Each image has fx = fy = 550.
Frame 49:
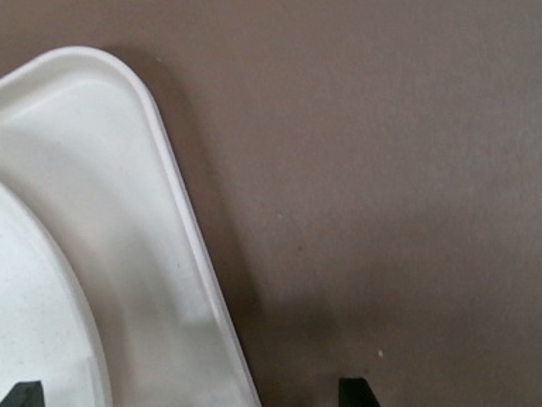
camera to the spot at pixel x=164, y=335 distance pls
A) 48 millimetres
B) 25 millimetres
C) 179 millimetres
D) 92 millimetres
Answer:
C)
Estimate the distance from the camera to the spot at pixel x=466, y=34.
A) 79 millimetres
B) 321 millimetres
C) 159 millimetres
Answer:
C)
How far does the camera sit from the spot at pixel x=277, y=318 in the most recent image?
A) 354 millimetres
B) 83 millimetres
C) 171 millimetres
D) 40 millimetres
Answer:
C)
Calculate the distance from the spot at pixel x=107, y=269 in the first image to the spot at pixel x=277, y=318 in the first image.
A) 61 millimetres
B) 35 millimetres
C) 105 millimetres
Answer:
A)
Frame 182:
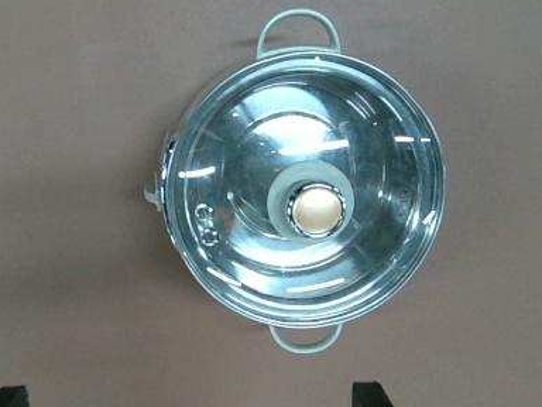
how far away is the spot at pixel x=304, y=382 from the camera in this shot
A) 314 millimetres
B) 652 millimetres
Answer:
B)
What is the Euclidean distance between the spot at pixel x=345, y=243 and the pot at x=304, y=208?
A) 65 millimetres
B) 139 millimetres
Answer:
B)
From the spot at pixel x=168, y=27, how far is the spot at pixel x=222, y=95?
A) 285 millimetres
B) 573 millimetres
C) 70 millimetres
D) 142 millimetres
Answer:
D)
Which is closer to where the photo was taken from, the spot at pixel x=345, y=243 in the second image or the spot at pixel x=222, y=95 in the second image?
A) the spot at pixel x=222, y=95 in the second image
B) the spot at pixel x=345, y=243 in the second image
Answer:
A)
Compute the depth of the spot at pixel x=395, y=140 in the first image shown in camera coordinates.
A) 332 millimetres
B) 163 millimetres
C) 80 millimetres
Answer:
B)
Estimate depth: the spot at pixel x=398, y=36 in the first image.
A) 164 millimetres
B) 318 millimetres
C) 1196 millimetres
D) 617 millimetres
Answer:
A)
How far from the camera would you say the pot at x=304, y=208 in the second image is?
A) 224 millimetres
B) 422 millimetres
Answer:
B)
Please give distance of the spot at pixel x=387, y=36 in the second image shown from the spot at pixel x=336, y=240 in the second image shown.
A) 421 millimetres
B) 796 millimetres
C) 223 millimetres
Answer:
C)
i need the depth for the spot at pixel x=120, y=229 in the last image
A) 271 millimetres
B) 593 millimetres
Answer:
B)
